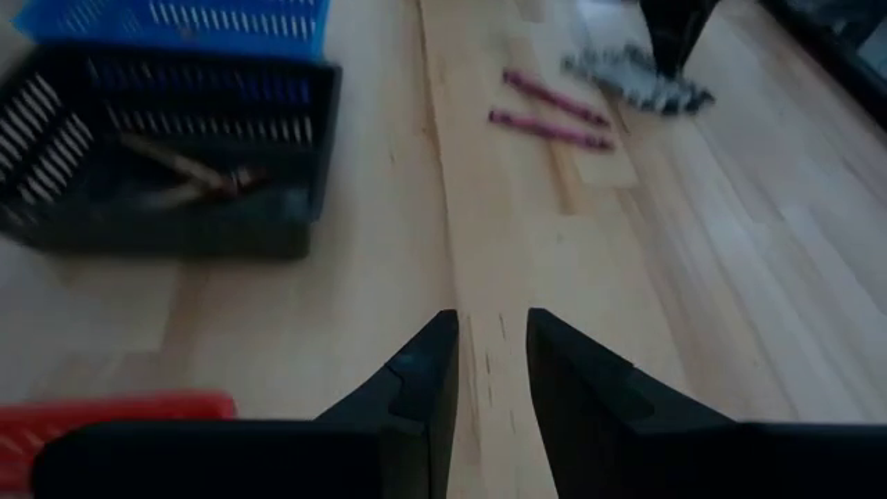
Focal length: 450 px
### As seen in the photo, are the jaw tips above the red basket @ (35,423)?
Yes.

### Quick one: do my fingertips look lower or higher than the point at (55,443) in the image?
Higher.

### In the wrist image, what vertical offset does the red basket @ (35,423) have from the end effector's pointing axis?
3.8 centimetres down.

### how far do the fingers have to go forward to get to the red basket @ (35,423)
0.9 centimetres.

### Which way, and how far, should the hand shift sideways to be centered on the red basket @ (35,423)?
13.2 centimetres to the left.

